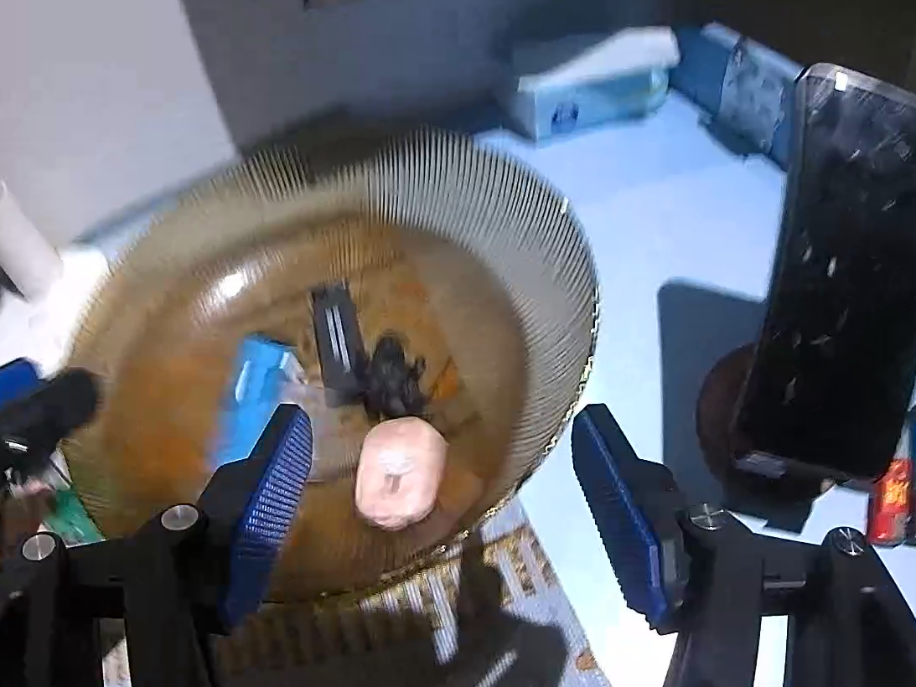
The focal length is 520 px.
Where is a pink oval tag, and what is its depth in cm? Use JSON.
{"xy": [397, 478], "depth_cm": 21.5}
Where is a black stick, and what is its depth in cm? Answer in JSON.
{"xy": [335, 337], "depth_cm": 27.9}
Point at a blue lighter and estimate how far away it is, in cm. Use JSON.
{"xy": [256, 382], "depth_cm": 23.6}
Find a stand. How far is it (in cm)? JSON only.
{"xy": [843, 275], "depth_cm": 14.8}
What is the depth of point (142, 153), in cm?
38.3
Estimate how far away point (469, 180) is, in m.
0.29
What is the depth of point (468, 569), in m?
0.20
